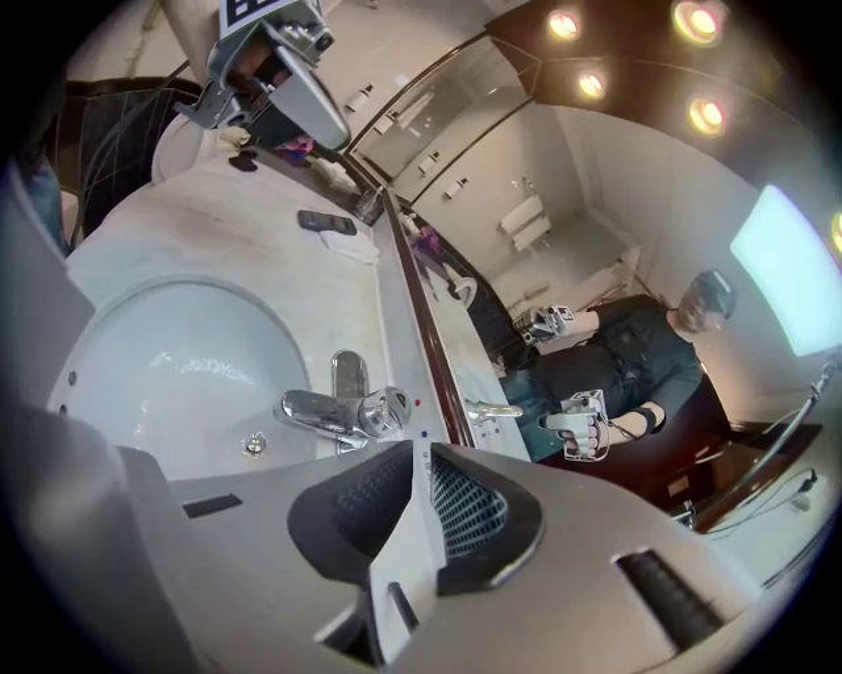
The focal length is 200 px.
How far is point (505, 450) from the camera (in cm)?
56.4
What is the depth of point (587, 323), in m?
0.640
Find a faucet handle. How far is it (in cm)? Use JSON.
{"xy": [384, 411], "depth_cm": 21.1}
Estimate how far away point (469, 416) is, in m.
0.268
